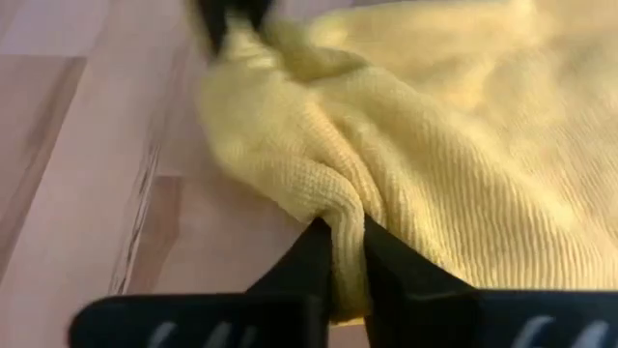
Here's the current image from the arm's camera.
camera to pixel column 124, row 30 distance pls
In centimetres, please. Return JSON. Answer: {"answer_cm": 13.3}
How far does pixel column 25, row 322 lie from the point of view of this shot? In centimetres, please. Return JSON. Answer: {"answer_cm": 9.4}
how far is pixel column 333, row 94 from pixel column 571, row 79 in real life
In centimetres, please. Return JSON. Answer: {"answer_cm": 10.1}
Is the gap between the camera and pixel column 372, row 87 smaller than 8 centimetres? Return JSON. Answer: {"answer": false}
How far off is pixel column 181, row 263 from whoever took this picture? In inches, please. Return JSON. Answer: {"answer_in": 4.0}
